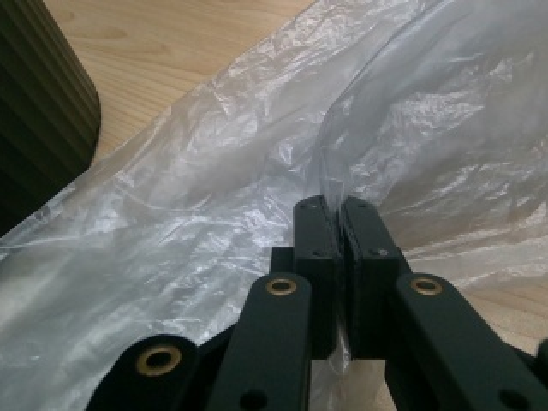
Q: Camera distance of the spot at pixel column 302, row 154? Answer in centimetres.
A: Its depth is about 15.6 centimetres.
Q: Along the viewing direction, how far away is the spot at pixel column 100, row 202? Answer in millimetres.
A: It's 161 millimetres away.
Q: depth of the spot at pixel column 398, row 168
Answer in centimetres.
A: About 13.0 centimetres from the camera.
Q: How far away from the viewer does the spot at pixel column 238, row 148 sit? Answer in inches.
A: About 6.5 inches.
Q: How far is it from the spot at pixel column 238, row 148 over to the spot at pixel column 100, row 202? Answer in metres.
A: 0.062 metres or so.
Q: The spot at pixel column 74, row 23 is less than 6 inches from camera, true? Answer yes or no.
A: No.
